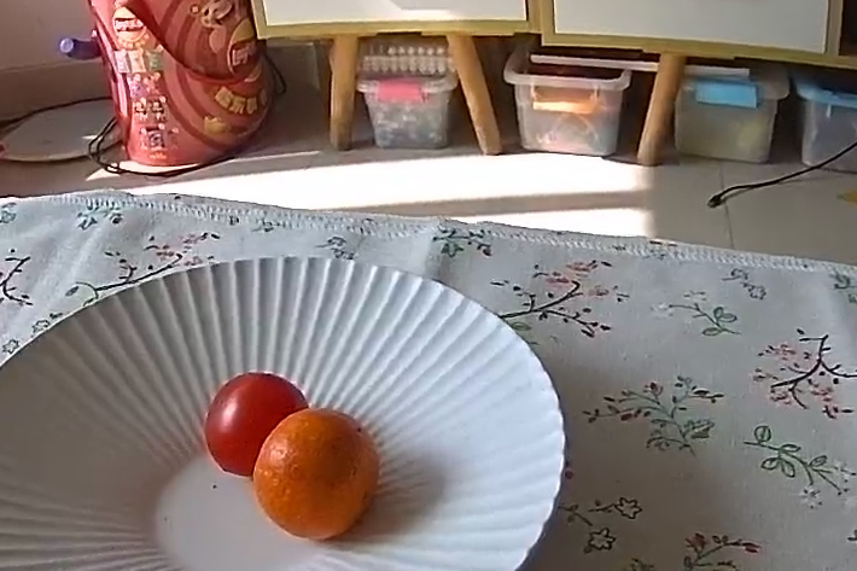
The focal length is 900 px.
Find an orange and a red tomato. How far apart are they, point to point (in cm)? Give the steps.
Orange: at (315, 475), depth ≈ 27.5 cm
Red tomato: at (249, 403), depth ≈ 31.0 cm
Offset in the image plane ≈ 3.1 cm
Depth offset = 31.0 - 27.5 = 3.5 cm
Total distance = sqrt(offset in the image plane^2 + depth offset^2) = sqrt(3.1^2 + 3.5^2) = 4.7 cm
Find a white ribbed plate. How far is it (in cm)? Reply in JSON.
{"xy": [81, 490], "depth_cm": 31.1}
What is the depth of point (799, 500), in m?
0.288
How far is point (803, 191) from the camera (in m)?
1.073
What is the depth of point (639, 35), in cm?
103.0
